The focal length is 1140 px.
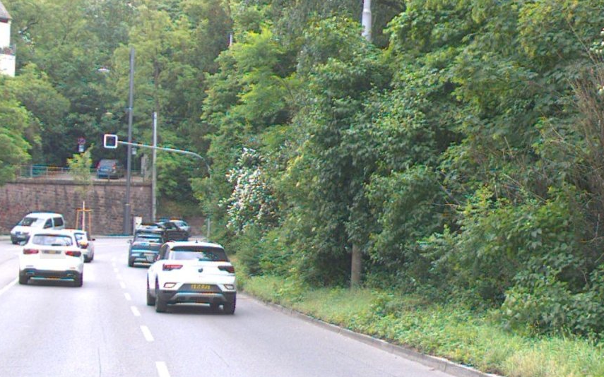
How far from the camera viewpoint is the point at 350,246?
89.1ft

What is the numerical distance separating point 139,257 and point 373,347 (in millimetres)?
36797

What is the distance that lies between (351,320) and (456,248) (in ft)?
13.6

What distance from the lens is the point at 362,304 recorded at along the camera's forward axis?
75.6 ft

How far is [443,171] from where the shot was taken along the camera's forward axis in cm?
2392

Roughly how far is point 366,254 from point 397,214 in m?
5.28

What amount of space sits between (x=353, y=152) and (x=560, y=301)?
10674 millimetres

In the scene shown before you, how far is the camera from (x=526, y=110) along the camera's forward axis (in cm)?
2065

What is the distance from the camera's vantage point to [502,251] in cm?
1622

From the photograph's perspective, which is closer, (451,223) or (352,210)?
(451,223)

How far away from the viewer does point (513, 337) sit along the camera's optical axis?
1488cm

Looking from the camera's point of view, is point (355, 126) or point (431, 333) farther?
point (355, 126)

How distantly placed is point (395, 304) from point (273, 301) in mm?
9918

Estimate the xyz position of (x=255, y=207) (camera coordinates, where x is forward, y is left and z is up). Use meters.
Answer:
(42.37, 1.68, -0.68)

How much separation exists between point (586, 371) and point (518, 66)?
12507 mm

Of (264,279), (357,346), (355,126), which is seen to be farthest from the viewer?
(264,279)

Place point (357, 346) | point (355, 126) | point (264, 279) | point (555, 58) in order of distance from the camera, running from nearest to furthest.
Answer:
point (357, 346), point (555, 58), point (355, 126), point (264, 279)

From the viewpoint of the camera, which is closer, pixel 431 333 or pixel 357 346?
pixel 431 333

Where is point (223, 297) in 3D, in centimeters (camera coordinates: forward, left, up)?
(2523, 170, -227)

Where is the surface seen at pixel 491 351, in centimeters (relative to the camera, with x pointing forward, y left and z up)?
(1401, -236, -193)

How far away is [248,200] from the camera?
41.6m

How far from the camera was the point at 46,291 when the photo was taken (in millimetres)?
32881

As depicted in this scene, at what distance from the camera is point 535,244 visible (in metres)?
15.6
